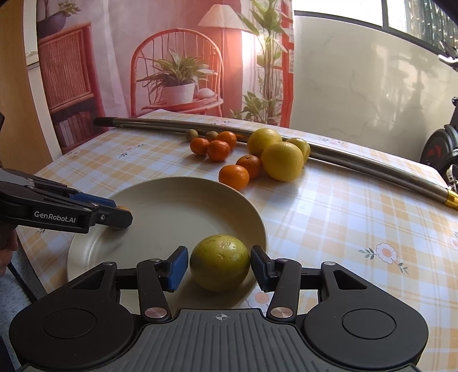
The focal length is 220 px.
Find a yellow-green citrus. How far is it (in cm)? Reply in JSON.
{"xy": [219, 262], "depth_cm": 12.8}
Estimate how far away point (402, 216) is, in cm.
22.2
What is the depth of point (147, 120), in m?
0.501
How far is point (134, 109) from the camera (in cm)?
74.1
